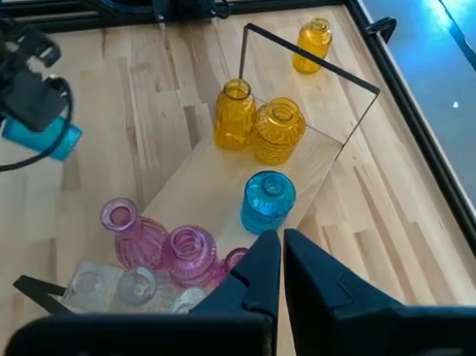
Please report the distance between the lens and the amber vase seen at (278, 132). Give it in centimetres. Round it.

45 cm

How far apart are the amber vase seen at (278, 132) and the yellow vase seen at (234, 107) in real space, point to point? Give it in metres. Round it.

0.07 m

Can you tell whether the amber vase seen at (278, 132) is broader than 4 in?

no

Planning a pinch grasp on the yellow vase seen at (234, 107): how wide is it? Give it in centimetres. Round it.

5 cm

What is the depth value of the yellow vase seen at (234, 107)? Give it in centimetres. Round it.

45 cm

